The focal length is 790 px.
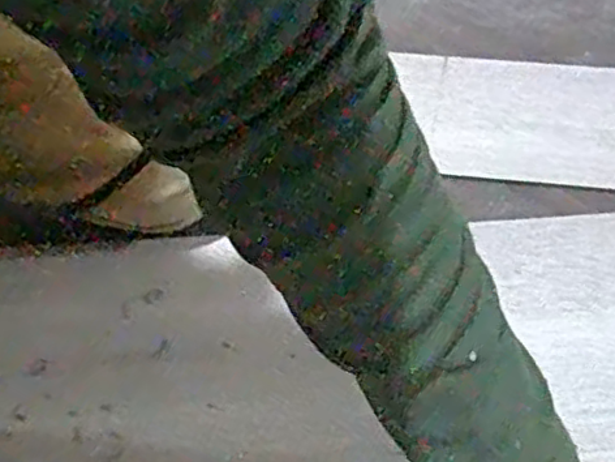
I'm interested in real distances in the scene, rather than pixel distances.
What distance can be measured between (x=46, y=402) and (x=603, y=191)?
1.300 ft

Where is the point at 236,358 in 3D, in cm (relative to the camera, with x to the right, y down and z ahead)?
(-4.3, 7.9, 49.6)

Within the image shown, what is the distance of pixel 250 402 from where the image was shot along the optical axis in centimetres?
47.4

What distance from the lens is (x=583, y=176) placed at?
570mm

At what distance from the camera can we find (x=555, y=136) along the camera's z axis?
60.3 cm

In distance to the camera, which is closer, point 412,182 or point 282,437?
point 412,182

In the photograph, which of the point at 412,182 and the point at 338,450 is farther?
the point at 338,450

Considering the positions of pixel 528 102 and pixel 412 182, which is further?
pixel 528 102

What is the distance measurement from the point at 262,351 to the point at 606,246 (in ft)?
0.803

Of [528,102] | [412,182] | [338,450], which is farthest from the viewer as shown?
[528,102]

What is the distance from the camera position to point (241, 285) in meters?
0.531

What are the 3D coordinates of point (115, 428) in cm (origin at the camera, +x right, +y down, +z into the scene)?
(-10.9, 11.3, 46.7)

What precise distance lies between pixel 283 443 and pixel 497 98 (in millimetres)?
335

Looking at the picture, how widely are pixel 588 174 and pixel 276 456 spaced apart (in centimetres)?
30.7

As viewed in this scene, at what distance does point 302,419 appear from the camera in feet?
1.520

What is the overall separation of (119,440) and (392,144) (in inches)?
10.47

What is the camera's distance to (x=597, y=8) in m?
0.719

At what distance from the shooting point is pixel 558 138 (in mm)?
600

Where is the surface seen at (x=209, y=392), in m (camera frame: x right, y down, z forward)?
(-0.058, 0.096, 0.481)

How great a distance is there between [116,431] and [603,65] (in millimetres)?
496

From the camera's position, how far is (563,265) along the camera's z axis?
522 mm

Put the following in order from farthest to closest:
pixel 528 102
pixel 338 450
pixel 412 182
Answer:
pixel 528 102, pixel 338 450, pixel 412 182

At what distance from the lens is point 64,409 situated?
0.476 metres
